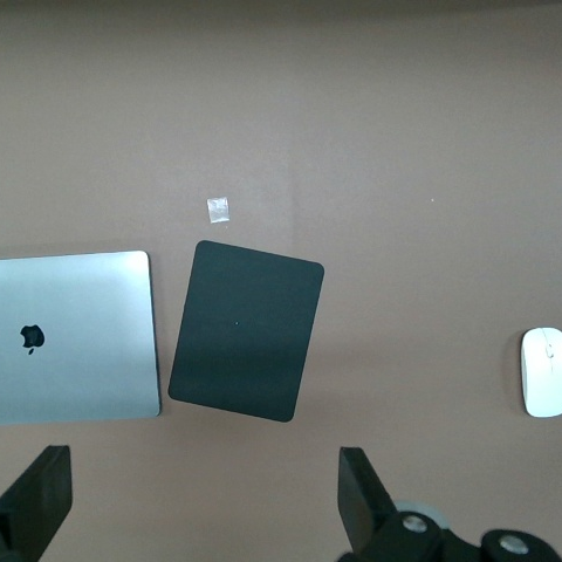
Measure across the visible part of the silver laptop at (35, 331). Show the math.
Real span ≈ 20.9 cm
Endpoints: (31, 257), (41, 421)
Span in pixels = √((41 - 31)² + (421 - 257)²) = 164 px
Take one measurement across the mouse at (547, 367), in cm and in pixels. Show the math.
Real span ≈ 10.9 cm
Endpoints: (547, 328), (547, 416)
Span in pixels = 416 - 328 = 88 px
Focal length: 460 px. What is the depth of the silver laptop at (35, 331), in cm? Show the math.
Distance from the camera = focal length × real span / span in pixels = 460 × 20.9 / 164 = 58.6 cm
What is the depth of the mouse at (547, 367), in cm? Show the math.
Distance from the camera = focal length × real span / span in pixels = 460 × 10.9 / 88 = 57.0 cm
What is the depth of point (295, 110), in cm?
55.3
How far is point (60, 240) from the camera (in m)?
0.570
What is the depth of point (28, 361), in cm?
57.1
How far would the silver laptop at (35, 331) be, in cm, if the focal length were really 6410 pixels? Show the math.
Distance from the camera = focal length × real span / span in pixels = 6410 × 20.9 / 164 = 816.9 cm
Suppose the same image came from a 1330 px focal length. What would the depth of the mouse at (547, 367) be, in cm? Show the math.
Distance from the camera = focal length × real span / span in pixels = 1330 × 10.9 / 88 = 164.7 cm
